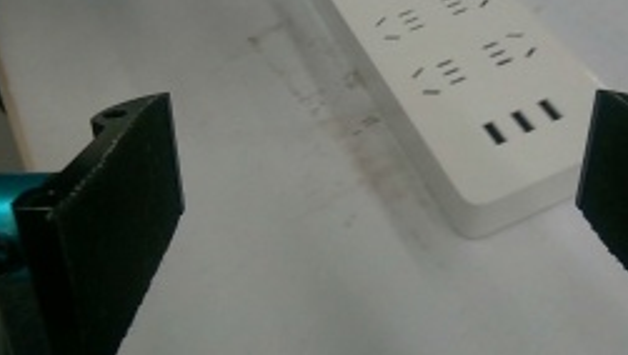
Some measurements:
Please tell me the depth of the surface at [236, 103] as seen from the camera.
Looks like 30.2 cm.
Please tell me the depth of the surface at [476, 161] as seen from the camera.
Looks like 22.2 cm.
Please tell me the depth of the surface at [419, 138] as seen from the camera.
Looks like 23.7 cm.
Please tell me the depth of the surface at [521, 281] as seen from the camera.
Looks like 22.1 cm.
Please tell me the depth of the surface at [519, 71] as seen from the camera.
Looks like 24.4 cm.
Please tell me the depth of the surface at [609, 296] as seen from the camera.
Looks like 21.2 cm.
